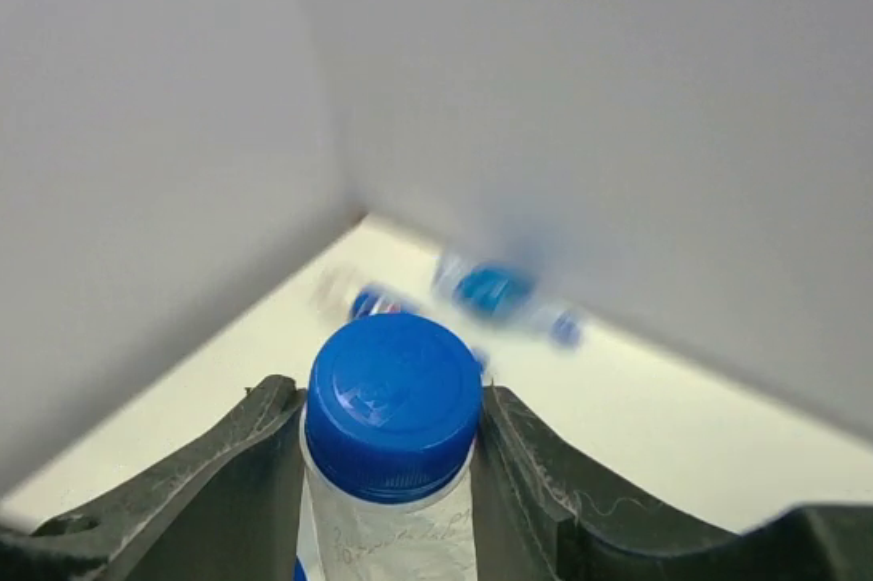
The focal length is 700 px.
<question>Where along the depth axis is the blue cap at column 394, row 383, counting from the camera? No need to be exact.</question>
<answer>about 4in</answer>
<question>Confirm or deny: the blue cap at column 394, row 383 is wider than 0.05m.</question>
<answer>no</answer>
